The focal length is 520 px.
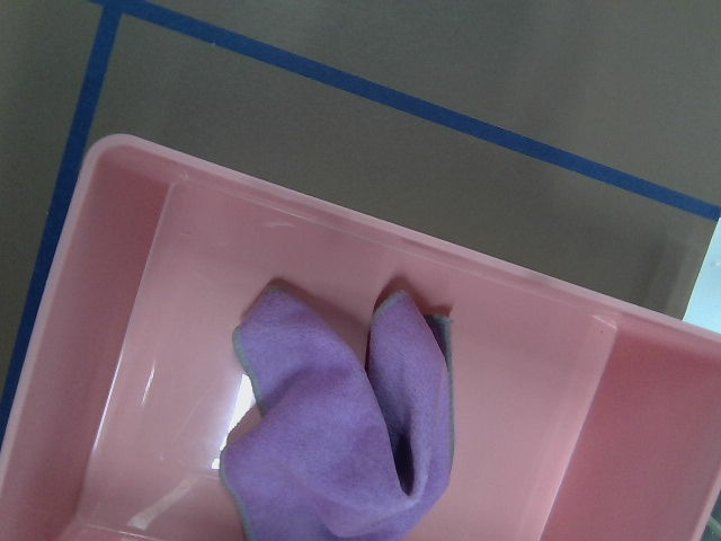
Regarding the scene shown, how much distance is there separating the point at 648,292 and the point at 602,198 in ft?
0.236

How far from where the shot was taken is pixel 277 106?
1.000 ft

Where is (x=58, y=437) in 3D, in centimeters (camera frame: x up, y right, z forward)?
(-8.3, -14.8, 25.4)

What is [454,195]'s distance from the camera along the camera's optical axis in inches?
12.78

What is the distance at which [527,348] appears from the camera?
1.115 feet

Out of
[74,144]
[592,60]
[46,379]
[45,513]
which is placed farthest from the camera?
[592,60]

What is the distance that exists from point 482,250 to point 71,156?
0.250 m

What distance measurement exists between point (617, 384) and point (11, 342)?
14.61 inches

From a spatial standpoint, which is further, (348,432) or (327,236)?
(327,236)

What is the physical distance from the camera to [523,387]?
1.125 ft

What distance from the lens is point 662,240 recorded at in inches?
13.60

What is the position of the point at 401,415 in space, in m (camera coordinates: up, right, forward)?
(-0.079, 0.021, 0.282)

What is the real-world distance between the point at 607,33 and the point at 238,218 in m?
0.255

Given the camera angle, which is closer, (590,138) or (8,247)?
(8,247)

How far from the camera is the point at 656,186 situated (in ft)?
1.115

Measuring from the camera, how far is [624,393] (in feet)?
1.075

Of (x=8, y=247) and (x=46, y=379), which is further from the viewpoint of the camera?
(x=8, y=247)

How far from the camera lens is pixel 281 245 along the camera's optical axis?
12.26 inches

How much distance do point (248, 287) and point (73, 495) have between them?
0.158 meters

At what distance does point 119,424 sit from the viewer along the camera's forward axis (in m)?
0.311

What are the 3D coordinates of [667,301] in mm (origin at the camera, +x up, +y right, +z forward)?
(-22, 206, 351)

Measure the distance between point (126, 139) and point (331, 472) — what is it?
0.183 metres

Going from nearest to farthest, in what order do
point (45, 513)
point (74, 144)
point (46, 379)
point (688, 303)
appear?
point (46, 379)
point (45, 513)
point (74, 144)
point (688, 303)
